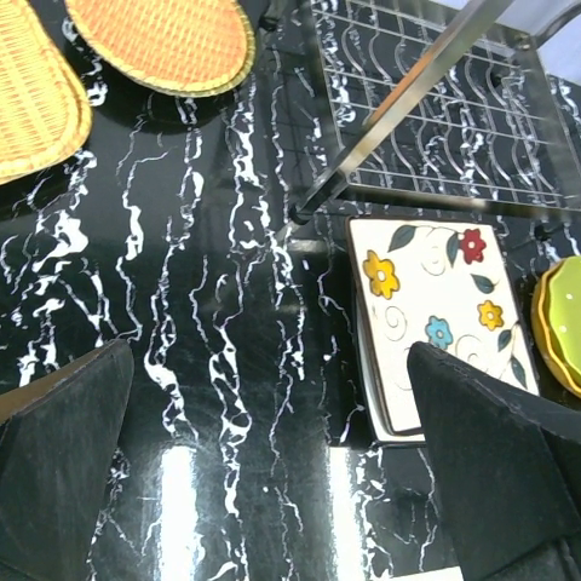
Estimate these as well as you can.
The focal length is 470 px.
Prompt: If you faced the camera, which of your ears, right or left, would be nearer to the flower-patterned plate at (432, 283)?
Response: left

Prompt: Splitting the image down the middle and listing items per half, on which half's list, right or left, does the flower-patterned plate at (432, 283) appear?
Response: right

